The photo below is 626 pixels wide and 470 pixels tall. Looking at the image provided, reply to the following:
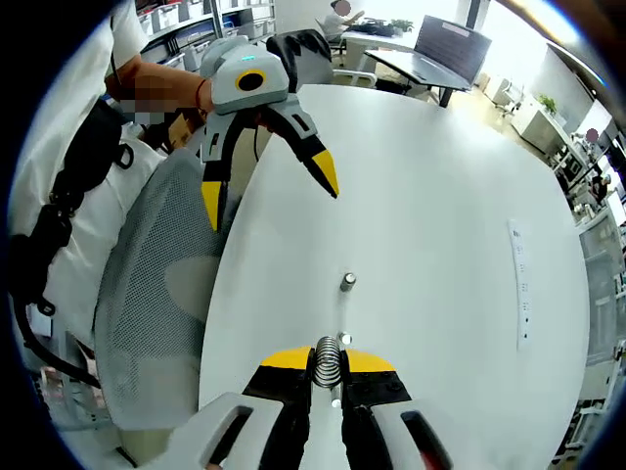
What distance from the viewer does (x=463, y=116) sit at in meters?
0.486

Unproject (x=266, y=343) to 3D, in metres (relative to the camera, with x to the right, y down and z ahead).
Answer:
(-0.078, 0.129, 0.265)

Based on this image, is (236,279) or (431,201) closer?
(236,279)

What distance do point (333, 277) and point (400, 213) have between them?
0.161 m

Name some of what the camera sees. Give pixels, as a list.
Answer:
- white power strip [520,284]
- mesh chair [157,313]

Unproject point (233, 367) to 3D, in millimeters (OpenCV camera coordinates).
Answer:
(-130, 170, 250)

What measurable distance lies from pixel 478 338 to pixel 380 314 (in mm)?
192

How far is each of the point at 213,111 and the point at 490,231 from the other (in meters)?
0.501

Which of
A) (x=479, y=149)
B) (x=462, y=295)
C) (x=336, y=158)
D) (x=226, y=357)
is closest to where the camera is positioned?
(x=226, y=357)

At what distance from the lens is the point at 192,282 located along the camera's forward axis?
0.952 feet

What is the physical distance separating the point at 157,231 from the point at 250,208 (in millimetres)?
166

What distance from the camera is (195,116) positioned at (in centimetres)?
125.3

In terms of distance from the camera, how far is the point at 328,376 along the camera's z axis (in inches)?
3.50

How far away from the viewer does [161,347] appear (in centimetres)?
22.0

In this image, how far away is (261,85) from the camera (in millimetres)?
142

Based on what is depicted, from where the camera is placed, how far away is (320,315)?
10.98 inches

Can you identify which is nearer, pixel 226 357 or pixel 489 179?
pixel 226 357

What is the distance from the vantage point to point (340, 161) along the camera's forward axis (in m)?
0.380
